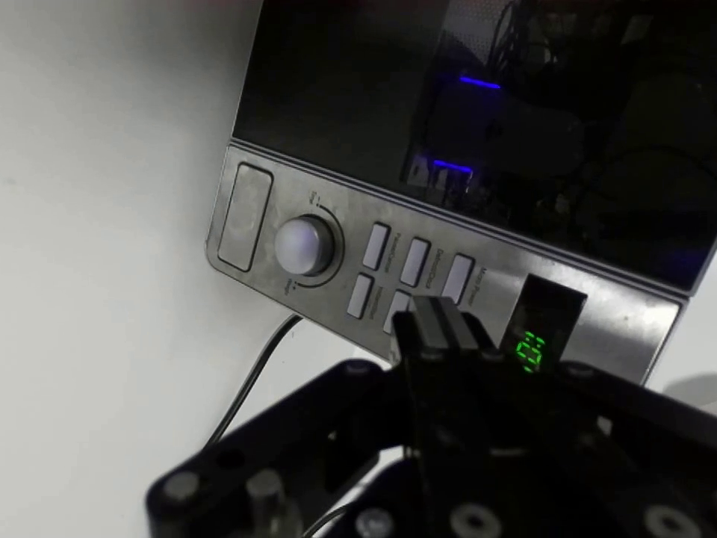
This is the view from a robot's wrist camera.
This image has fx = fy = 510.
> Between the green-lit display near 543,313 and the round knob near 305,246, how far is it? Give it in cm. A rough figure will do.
approximately 12 cm
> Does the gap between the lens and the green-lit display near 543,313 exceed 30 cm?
no
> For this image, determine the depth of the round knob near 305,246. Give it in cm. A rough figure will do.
approximately 26 cm
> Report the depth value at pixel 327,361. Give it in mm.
approximately 549 mm
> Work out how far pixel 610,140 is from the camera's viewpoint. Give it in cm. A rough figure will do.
approximately 20 cm
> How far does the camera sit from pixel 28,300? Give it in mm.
approximately 239 mm
